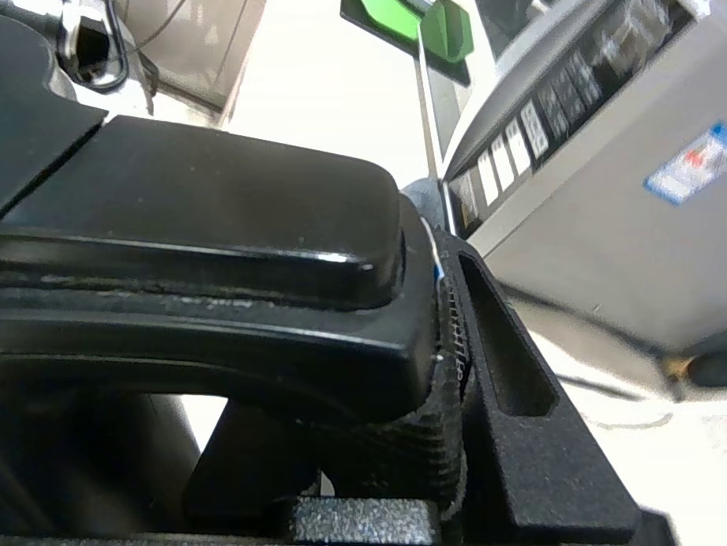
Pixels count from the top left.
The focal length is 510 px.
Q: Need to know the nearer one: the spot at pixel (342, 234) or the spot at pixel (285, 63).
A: The spot at pixel (342, 234).
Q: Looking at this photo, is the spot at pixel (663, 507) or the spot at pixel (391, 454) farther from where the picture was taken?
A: The spot at pixel (663, 507).
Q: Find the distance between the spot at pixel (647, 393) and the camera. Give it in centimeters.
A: 56.5 cm.
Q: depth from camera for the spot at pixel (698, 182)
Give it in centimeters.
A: 42.1 cm.
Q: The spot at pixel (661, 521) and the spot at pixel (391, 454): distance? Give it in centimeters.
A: 49.1 cm.
